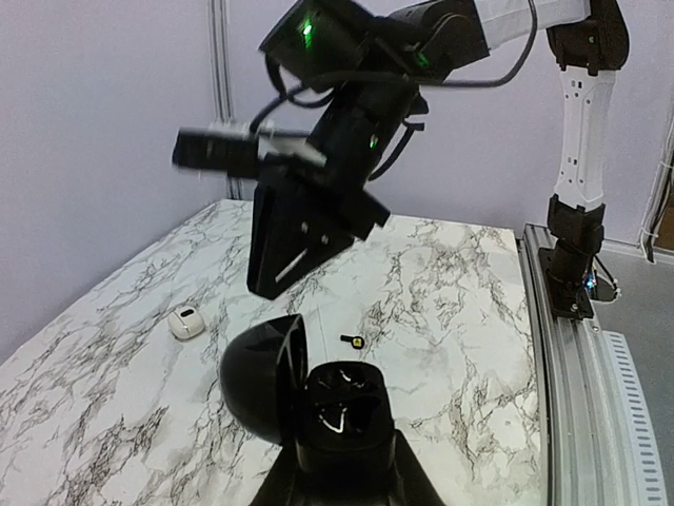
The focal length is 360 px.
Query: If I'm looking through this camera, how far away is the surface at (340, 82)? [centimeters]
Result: About 23.3 cm.
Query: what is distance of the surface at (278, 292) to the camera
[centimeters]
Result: Estimated at 26.1 cm.
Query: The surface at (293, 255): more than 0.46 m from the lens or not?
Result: no
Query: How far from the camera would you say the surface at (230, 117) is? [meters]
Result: Depth: 0.818 m.
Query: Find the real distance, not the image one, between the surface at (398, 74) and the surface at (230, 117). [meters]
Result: Straight line: 0.702 m.
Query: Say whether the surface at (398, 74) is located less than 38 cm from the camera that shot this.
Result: yes
